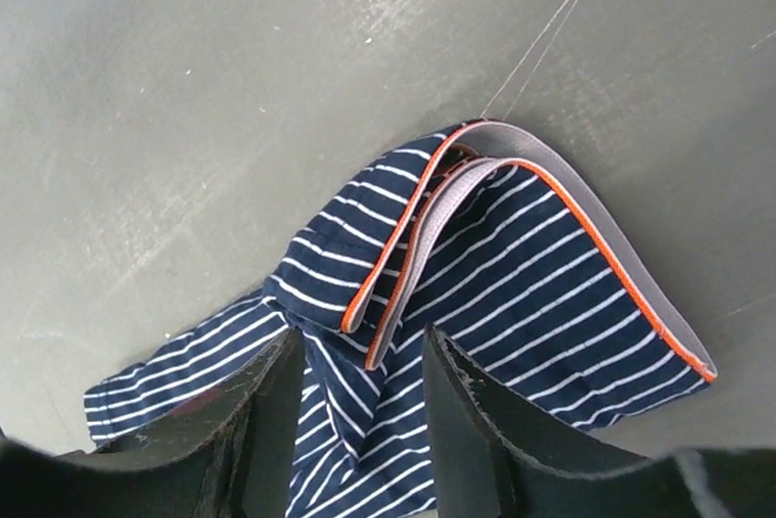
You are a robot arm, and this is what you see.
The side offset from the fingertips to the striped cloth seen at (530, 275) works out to 1.8 inches right.
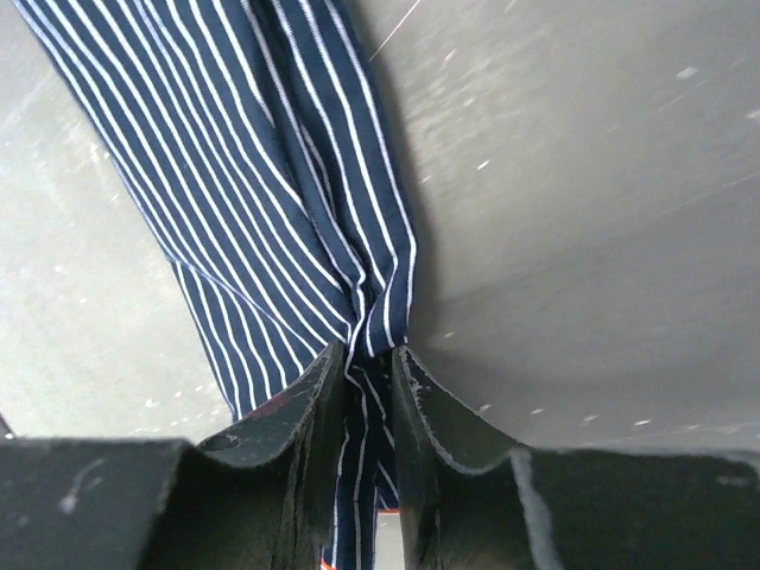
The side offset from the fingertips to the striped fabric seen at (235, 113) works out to 1.5 inches left.
